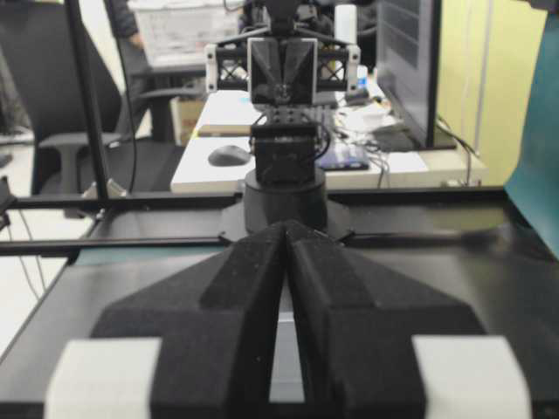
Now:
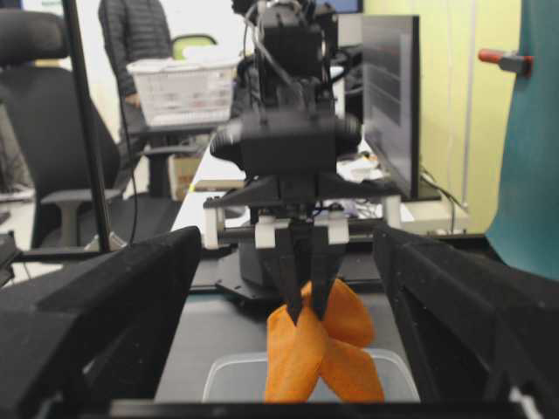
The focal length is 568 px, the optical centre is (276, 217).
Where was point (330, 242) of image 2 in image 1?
moved
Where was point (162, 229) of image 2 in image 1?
[163, 175]
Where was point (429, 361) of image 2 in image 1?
on the gripper
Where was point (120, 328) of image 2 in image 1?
on the gripper
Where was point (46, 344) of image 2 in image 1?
on the gripper
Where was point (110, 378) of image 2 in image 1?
on the gripper
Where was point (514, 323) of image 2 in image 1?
on the gripper
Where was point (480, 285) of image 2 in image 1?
on the gripper
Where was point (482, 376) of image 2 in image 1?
on the gripper
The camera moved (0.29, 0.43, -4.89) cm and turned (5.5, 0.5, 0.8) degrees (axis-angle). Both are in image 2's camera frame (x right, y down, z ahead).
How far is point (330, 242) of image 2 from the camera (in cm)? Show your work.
In image 1: it moved, so can't triangulate
Estimated depth: about 39.2 cm
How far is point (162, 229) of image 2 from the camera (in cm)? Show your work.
In image 1: (163, 175)
Lens distortion: small
Corrected for the turn = (163, 175) rotated by (-5.5, -0.5, -0.8) degrees = (158, 231)
Shift in x = 158 - 162 = -4 px, too small to triangulate
Estimated depth: about 183.2 cm
